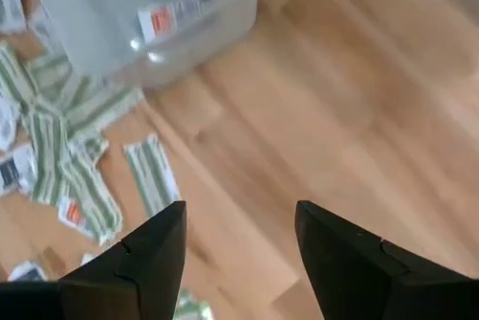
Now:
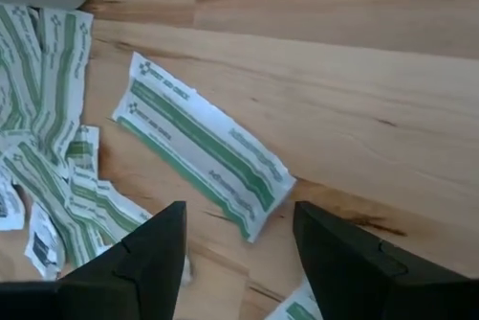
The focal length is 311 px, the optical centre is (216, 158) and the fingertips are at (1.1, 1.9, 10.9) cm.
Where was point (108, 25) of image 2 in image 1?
[148, 106]
